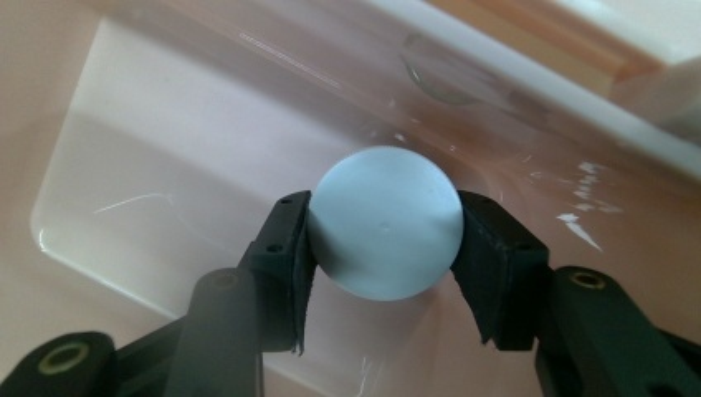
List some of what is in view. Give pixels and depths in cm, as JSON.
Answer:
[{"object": "pale blue round cap", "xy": [384, 219], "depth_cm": 9.0}, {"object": "box", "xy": [149, 181], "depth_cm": 18.1}]

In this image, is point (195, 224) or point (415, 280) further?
point (195, 224)

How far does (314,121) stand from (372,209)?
93 mm

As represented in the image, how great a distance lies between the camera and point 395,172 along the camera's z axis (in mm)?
90

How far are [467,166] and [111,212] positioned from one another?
0.593 feet

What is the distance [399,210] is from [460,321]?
0.402 feet

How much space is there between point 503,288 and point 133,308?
0.19 m

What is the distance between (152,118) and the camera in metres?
0.17

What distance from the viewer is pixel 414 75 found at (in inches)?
6.23

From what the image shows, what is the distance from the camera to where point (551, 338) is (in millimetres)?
70

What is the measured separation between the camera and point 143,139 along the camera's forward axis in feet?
0.58

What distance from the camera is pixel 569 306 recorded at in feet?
0.20

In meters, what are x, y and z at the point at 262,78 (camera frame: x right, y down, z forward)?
(-0.041, -0.056, 0.169)

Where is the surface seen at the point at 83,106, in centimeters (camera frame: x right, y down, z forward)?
(-13.1, -4.5, 17.5)

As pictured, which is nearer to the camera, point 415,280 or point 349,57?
point 415,280

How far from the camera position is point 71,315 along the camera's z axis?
168 millimetres

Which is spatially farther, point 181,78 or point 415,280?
point 181,78

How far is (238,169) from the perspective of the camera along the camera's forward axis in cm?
17.7
